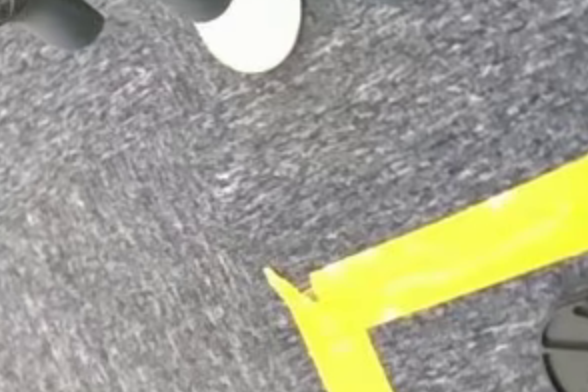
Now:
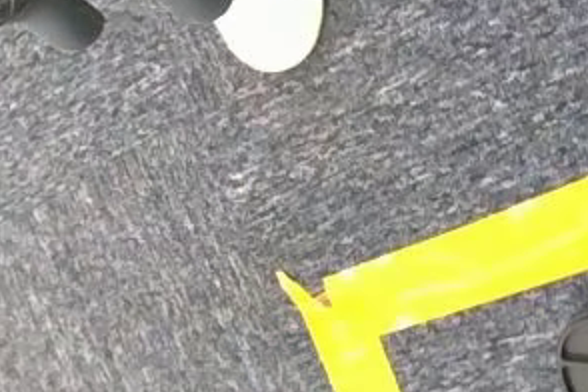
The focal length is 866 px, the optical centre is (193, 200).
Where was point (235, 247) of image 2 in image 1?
[223, 245]
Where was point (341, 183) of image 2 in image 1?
[324, 179]
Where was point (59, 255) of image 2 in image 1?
[52, 258]
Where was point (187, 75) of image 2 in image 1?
[171, 77]
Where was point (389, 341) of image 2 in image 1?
[375, 333]
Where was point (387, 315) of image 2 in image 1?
[373, 307]
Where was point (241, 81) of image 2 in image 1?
[224, 82]
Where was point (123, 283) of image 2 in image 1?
[115, 284]
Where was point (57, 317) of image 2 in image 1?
[52, 319]
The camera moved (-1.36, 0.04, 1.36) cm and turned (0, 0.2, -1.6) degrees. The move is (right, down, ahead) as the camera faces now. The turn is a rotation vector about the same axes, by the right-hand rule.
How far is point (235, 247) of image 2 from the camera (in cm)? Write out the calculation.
In image 1: (223, 245)
Lens distortion: small
With the camera's turn undone = (223, 245) rotated by (0, -0.2, 1.6) degrees = (219, 246)
Parallax in x = 219 - 235 = -16 px
Pixels from centre = 219 - 193 = 26 px
Depth = (focal length × move right - pixels from centre × move ahead) / parallax = (866 × (-1.36) - 26 × 1.36) / (-16) = (-1177.76 - 35.36) / (-16) = -1213.12 / (-16) = 75.8 cm
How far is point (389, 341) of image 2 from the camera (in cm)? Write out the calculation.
In image 1: (375, 333)
Lens distortion: small
With the camera's turn undone = (375, 333) rotated by (0, -0.2, 1.6) degrees = (368, 338)
Parallax in x = 368 - 389 = -21 px
Pixels from centre = 368 - 193 = 175 px
Depth = (focal length × move right - pixels from centre × move ahead) / parallax = (866 × (-1.36) - 175 × 1.36) / (-21) = (-1177.76 - 238) / (-21) = -1415.76 / (-21) = 67.4 cm
